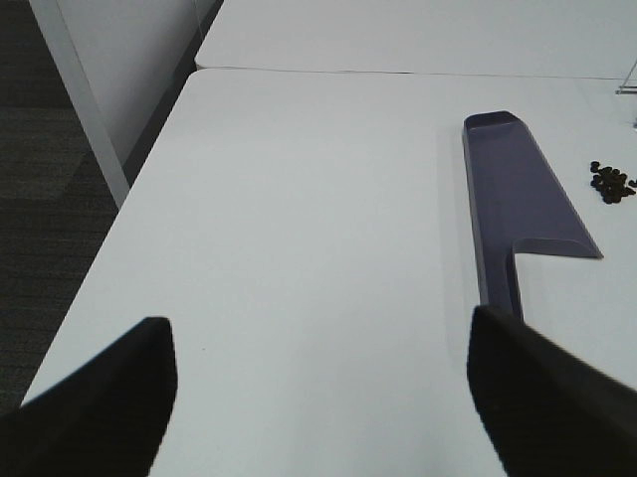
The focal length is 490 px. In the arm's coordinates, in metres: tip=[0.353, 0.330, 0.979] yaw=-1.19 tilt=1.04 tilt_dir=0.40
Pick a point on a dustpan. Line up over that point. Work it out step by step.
Dustpan: at (518, 199)
Going straight down, the gripper lands: below the image
Error right in the image ≈ 0.205 m
Error up in the image ≈ 0.280 m
Image right, in the arm's axes = (cos(yaw), sin(yaw)) = (cos(-1.19), sin(-1.19)) = (0.372, -0.928)
Image up, in the arm's axes = (-sin(yaw), cos(yaw)) = (0.928, 0.372)
Move = error right × image right + error up × image up = 0.205 × (0.372, -0.928) + 0.280 × (0.928, 0.372) = (0.336, -0.086) m
Goal = tip + move = (0.353, 0.330) + (0.336, -0.086) = (0.689, 0.244) m
Distance to move = √(0.336² + (-0.086)²) = 0.347 m
Already lined up (within 0.02 m)? 0.347 ≥ 0.02, so no
